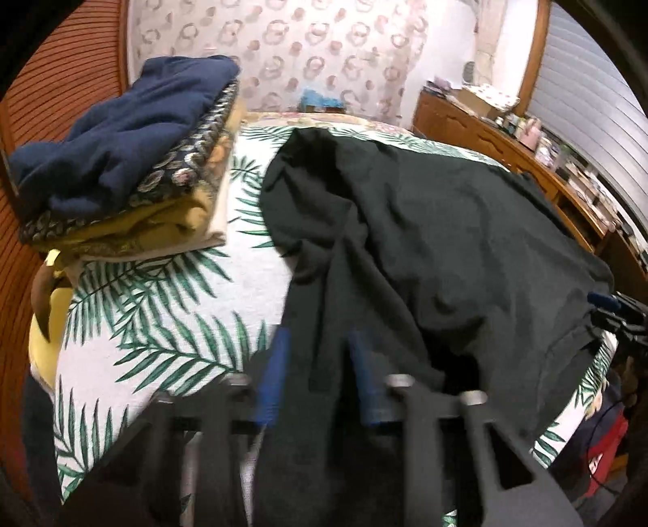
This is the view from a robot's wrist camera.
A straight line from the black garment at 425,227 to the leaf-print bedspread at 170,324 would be 18.7 cm long.
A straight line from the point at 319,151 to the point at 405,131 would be 137.5 cm long.
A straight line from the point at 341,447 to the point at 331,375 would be 3.6 cm long.
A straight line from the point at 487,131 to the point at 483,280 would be 165.7 cm long.
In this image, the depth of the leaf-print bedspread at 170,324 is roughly 12.4 cm.
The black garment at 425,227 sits 17.8 cm from the camera.
